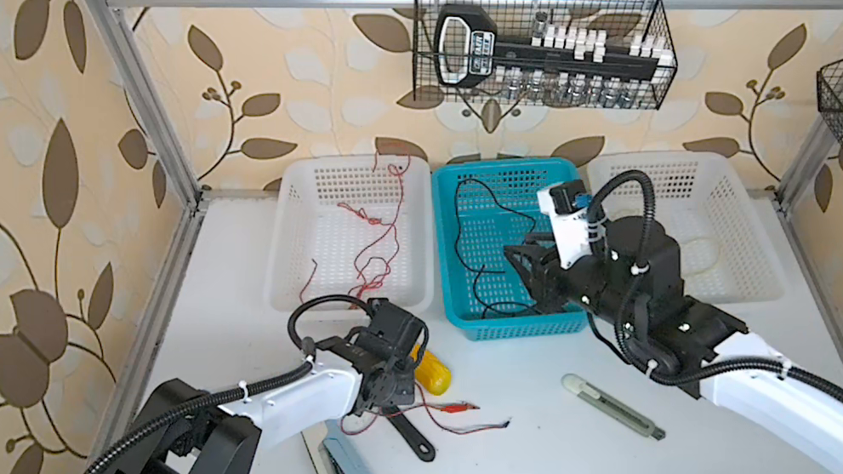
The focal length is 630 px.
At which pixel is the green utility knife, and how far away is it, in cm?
(572, 382), 96.4 cm
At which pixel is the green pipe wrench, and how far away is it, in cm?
(426, 451), 89.8 cm
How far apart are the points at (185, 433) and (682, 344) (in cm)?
44.0
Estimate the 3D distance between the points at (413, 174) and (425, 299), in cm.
28.5
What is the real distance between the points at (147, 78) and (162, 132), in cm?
10.6
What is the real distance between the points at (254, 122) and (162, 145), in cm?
18.2
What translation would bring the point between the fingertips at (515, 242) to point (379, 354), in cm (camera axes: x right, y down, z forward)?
-16.4, 13.2, -5.1
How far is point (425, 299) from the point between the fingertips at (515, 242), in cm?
22.1
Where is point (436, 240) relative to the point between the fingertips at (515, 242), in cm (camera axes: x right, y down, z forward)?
-10.4, -0.9, 23.8
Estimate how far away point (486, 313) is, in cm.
104.8
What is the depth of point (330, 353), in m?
0.663
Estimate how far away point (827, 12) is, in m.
0.967
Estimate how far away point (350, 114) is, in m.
1.122
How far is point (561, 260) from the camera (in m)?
0.687
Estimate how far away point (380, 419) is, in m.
0.930
